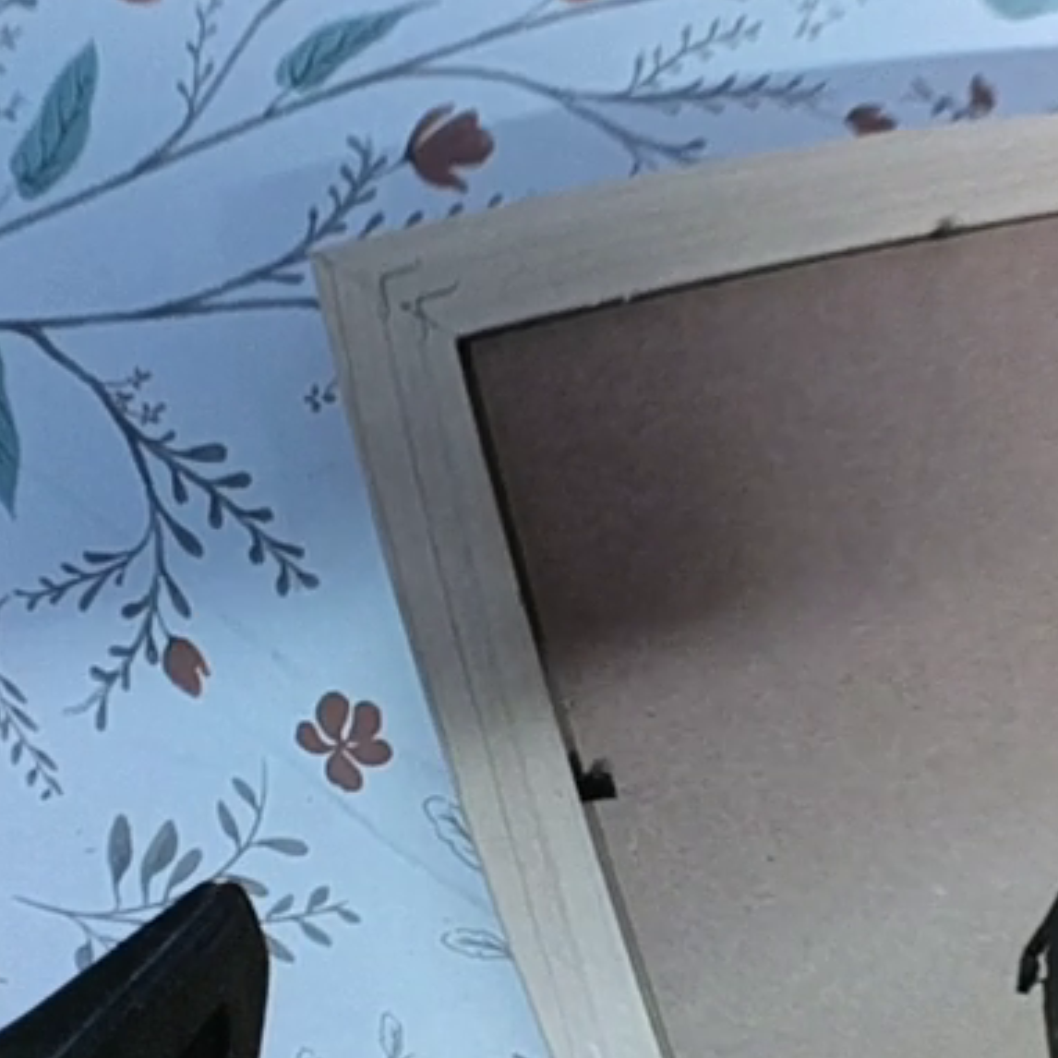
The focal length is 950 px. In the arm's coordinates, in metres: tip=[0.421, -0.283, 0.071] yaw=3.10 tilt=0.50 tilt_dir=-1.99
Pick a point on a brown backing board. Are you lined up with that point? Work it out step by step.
Brown backing board: pixel (981, 569)
Going straight down, the gripper lands at: (599, 822)
Error right in the picture: about 0.065 m
Error up in the picture: about 0.037 m
Picture right, in the arm's axes = (cos(yaw), sin(yaw)) = (cos(3.10), sin(3.10)) = (-0.999, 0.042)
Picture up, in the arm's axes = (-sin(yaw), cos(yaw)) = (-0.042, -0.999)
Move = error right * picture right + error up * picture up = 0.065 * (-0.999, 0.042) + 0.037 * (-0.042, -0.999) = (-0.066, -0.034) m
Target = tip + move = (0.421, -0.283) + (-0.066, -0.034) = (0.355, -0.317) m
Distance to move = sqrt((-0.066)^2 + (-0.034)^2) = 0.074 m
Lined up (within 0.02 m)? 0.074 >= 0.02, so no
